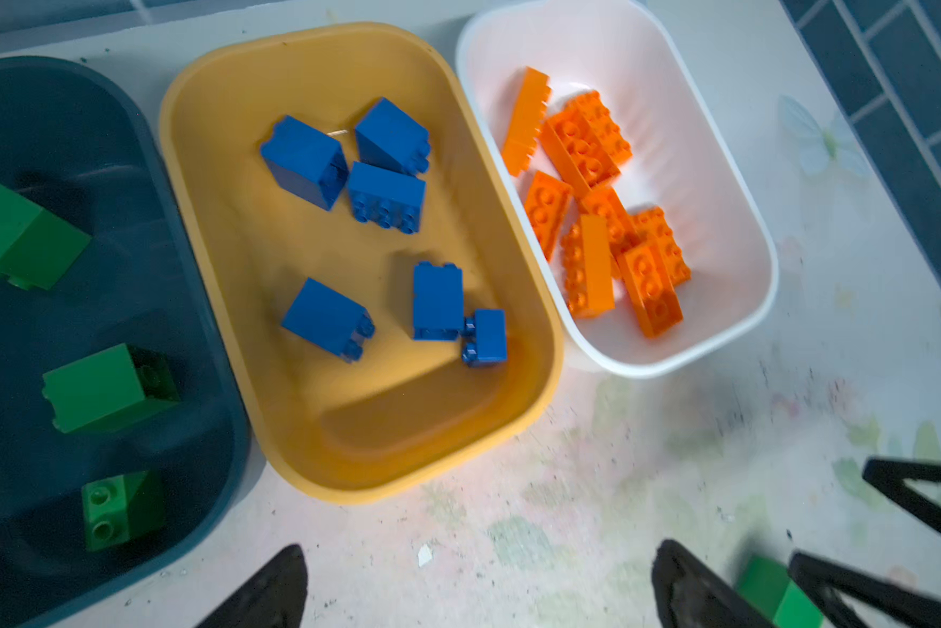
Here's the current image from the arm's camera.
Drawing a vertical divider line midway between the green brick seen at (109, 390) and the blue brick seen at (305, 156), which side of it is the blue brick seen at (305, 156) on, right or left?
right

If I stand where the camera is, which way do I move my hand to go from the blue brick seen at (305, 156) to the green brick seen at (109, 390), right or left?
left

